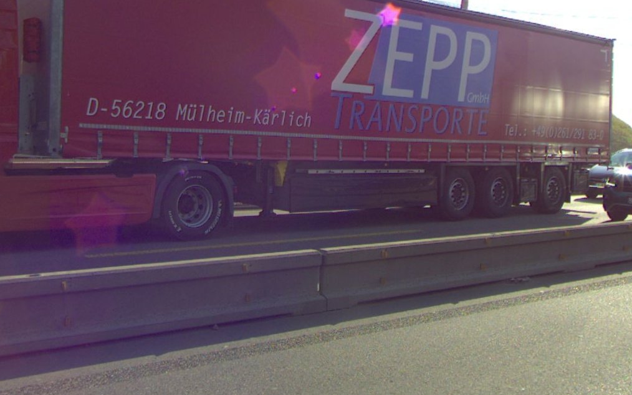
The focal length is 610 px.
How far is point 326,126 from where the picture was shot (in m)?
10.1

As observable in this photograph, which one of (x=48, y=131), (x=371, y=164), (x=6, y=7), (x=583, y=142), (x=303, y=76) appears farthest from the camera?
(x=583, y=142)

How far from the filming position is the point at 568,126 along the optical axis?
15.0 metres

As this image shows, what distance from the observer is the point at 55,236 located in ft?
26.2

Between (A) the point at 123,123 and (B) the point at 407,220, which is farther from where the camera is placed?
(B) the point at 407,220

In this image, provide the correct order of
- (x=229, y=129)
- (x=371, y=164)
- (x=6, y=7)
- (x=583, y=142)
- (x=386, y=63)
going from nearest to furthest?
(x=6, y=7) < (x=229, y=129) < (x=386, y=63) < (x=371, y=164) < (x=583, y=142)

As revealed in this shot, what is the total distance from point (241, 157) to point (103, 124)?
8.45ft

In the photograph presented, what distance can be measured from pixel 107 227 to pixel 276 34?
12.7ft

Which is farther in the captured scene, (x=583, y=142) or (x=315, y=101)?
(x=583, y=142)

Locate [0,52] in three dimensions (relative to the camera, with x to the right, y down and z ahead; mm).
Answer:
(-3770, -1664, 6810)

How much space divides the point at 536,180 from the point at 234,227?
7.83 m

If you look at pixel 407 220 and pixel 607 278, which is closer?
pixel 607 278

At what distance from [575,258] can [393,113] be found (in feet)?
13.5

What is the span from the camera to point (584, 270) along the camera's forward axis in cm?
794

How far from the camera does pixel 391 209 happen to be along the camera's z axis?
13.5m

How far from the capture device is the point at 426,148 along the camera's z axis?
11892 mm

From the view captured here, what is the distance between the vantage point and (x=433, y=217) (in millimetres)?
12356

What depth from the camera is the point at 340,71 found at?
1033 centimetres

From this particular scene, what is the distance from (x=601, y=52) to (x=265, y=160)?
994 cm

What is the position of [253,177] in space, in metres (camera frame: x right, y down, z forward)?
(-1.01, -0.30, 9.82)

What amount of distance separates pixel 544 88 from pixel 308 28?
685cm

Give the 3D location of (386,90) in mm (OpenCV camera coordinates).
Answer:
(1212, -1831, 11028)

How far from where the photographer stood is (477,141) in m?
12.8
